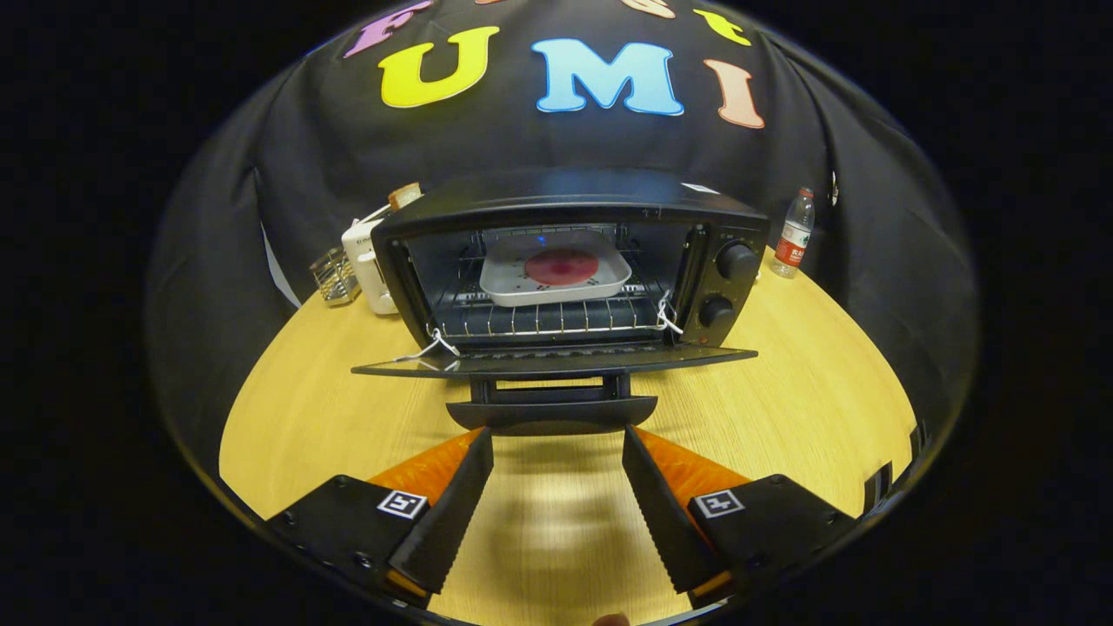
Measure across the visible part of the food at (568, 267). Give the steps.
Real span ≈ 7.6 cm
Edge pixels: (524, 267), (598, 267)
Apparent span = 598 - 524 = 74 px
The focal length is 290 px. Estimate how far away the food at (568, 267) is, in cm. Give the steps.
Depth = focal length * real span / apparent span = 290 * 7.6 / 74 = 29.8 cm
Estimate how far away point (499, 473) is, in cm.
19.9
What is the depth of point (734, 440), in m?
0.20
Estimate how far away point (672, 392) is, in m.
0.25
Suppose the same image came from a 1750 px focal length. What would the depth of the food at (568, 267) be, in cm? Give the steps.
Depth = focal length * real span / apparent span = 1750 * 7.6 / 74 = 179.7 cm
